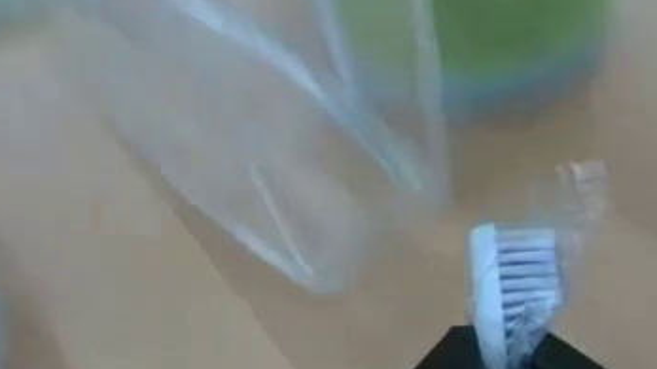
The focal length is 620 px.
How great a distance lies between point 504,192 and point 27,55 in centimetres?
22.3

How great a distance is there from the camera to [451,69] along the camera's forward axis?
0.202 meters

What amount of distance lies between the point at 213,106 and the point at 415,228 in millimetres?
101

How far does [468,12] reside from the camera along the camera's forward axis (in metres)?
0.186

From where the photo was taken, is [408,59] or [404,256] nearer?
[404,256]

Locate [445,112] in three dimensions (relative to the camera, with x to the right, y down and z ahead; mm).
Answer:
(41, -25, 212)

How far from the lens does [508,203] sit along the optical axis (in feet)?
0.589

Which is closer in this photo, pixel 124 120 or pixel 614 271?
pixel 614 271

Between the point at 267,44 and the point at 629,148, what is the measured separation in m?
0.150

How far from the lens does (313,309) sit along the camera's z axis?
0.562ft

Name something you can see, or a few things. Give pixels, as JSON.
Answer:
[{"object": "wrapped toothbrush", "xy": [504, 288]}]

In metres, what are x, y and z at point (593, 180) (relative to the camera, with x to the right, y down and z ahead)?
(0.081, -0.002, 0.178)

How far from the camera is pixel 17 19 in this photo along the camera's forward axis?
32.3 centimetres

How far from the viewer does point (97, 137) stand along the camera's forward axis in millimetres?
247

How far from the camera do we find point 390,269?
174mm

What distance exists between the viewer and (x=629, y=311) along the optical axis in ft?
0.480

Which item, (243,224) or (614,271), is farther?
(243,224)

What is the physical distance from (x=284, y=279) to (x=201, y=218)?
0.040 m
